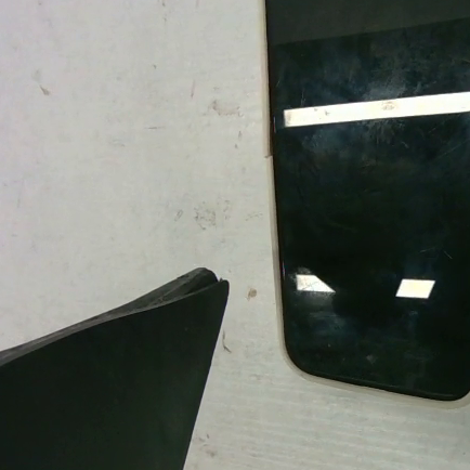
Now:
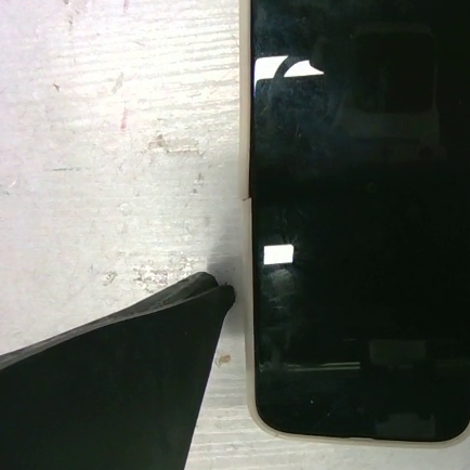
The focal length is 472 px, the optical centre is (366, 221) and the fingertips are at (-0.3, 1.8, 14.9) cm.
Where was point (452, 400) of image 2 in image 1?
[452, 358]
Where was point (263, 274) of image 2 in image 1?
[285, 221]
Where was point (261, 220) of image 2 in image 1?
[280, 174]
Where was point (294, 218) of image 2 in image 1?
[306, 174]
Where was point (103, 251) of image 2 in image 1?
[175, 192]
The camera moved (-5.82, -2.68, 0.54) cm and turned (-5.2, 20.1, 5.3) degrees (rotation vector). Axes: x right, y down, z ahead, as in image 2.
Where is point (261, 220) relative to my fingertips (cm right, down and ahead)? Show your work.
Match in image 1: (280, 174)
Lens distortion: small
With the camera's turn undone = (280, 174) rotated by (5.2, -20.1, -5.3) degrees = (79, 138)
Shift in x = 79 - 261 = -182 px
Pixels from centre = 79 - 366 = -287 px
Depth = (focal length * move right - pixels from centre * move ahead) / shift = (472 * (-5.82) - (-287) * 0.54) / (-182) = (-2747.04 - (-154.98)) / (-182) = -2592.06 / (-182) = 14.2 cm
Right of the camera = (x - centre x) * depth / focal length = (261 - 366) * 14.2 / 472 = -3.2 cm
Down from the camera = (y - centre y) * depth / focal length = (220 - 221) * 14.2 / 472 = 0.0 cm
From the fingertips = (right, down, depth) - fingertips = (-3.2, 0.0, 14.2) - (-0.3, 1.8, 14.9) = (-2.9, -1.8, -0.7) cm
Would the fingertips close on that exact spot? maybe
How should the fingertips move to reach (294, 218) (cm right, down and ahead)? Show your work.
Match in image 1: (306, 174)
Lens distortion: small
With the camera's turn undone = (306, 174) rotated by (5.2, -20.1, -5.3) degrees = (113, 136)
Shift in x = 113 - 294 = -181 px
Pixels from centre = 113 - 366 = -253 px
Depth = (focal length * move right - pixels from centre * move ahead) / shift = (472 * (-5.82) - (-253) * 0.54) / (-181) = (-2747.04 - (-136.62)) / (-181) = -2610.42 / (-181) = 14.4 cm
Right of the camera = (x - centre x) * depth / focal length = (294 - 366) * 14.4 / 472 = -2.2 cm
Down from the camera = (y - centre y) * depth / focal length = (218 - 221) * 14.4 / 472 = -0.1 cm
From the fingertips = (right, down, depth) - fingertips = (-2.2, -0.1, 14.4) - (-0.3, 1.8, 14.9) = (-1.9, -1.9, -0.5) cm
Would the fingertips close on that exact spot? maybe
